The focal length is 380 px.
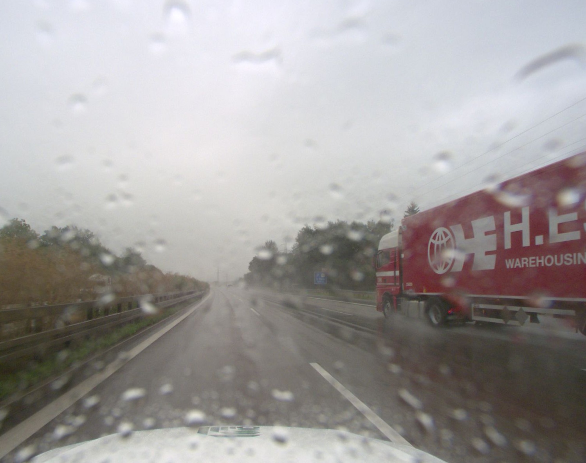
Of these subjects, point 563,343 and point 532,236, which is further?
point 532,236

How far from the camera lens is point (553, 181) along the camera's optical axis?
950cm

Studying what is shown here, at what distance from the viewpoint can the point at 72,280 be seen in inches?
364

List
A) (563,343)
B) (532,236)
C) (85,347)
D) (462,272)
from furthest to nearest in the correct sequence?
1. (462,272)
2. (532,236)
3. (563,343)
4. (85,347)

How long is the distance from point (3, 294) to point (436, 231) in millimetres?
12581

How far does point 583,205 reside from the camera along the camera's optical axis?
8.70 meters

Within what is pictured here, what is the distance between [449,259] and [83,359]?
10.9 m

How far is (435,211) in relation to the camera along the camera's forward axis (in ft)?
45.6

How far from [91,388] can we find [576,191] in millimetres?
9834

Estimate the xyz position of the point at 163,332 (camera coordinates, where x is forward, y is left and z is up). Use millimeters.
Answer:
(11669, 4273, -3246)

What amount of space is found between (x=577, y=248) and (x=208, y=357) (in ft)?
25.4

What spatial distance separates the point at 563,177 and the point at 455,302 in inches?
172

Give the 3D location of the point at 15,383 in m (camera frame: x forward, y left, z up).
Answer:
(4.35, 3.75, -2.00)

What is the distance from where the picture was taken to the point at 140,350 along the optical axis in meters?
8.23

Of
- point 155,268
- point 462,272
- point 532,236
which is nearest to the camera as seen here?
point 532,236

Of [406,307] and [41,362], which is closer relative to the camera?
[41,362]

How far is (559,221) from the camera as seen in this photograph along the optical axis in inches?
363

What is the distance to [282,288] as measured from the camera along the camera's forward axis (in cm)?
6407

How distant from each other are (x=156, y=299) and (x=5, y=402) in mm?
17346

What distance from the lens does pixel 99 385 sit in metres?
5.23

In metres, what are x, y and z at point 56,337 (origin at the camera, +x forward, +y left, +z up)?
(6.06, 4.29, -1.87)

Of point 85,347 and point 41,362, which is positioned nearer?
point 41,362

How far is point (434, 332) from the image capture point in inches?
427
